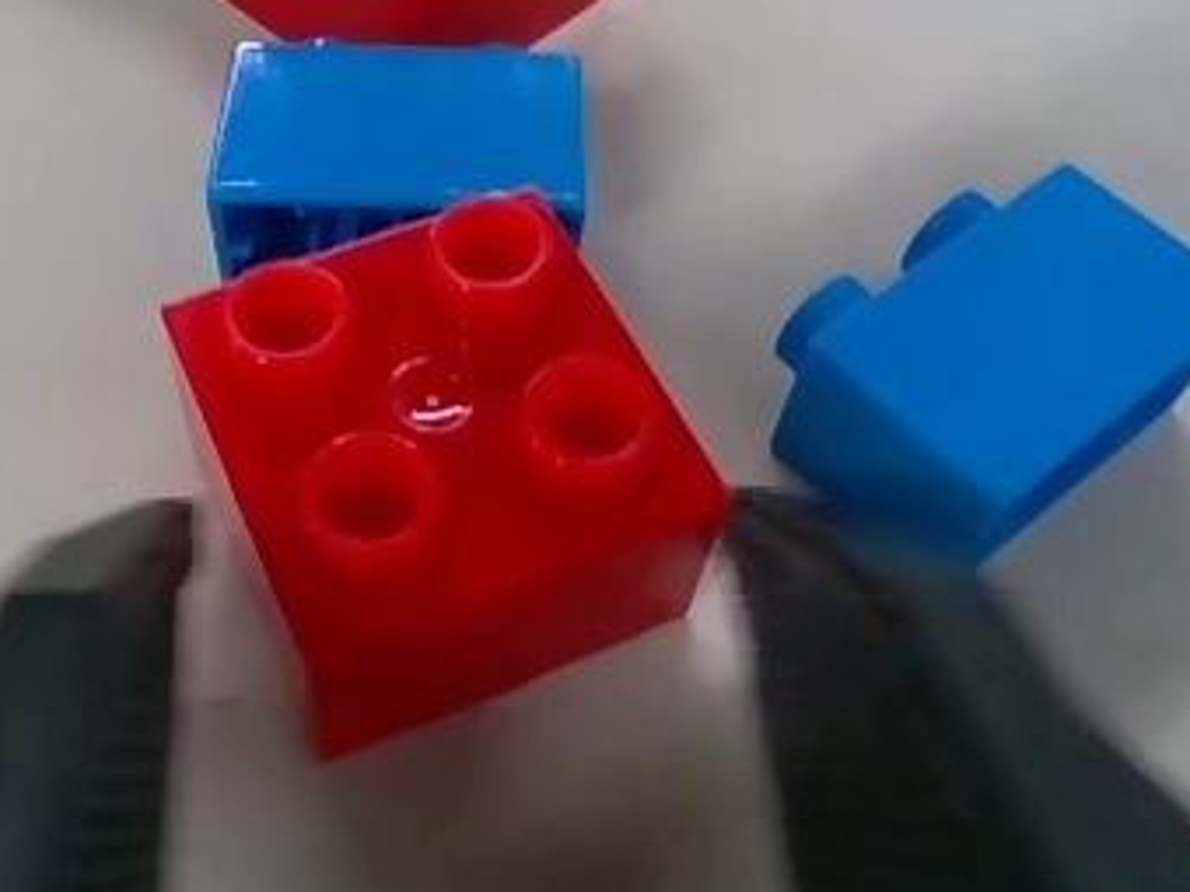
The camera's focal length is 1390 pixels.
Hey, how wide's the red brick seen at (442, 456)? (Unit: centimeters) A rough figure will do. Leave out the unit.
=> 3
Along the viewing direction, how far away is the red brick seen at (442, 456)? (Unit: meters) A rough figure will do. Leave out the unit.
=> 0.09
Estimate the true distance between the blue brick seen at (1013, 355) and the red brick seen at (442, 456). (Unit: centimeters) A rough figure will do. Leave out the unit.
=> 4
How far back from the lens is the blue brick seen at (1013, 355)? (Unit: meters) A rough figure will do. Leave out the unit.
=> 0.10
